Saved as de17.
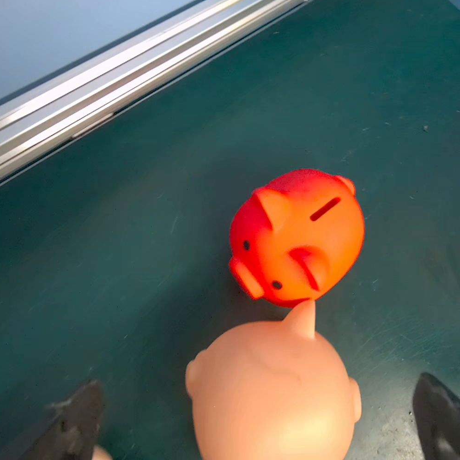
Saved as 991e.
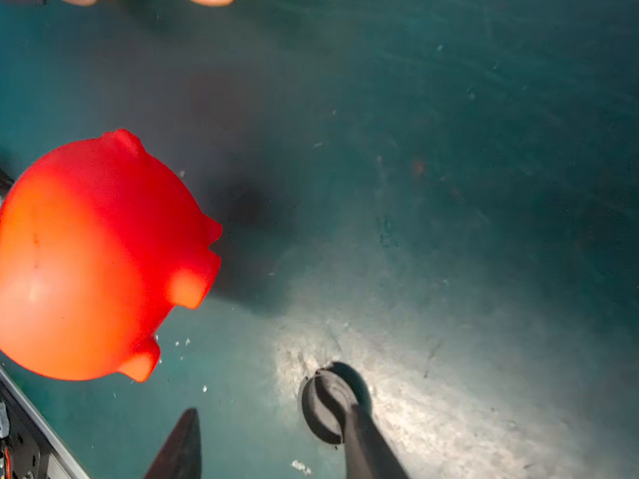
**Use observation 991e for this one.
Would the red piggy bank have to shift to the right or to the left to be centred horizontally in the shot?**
right

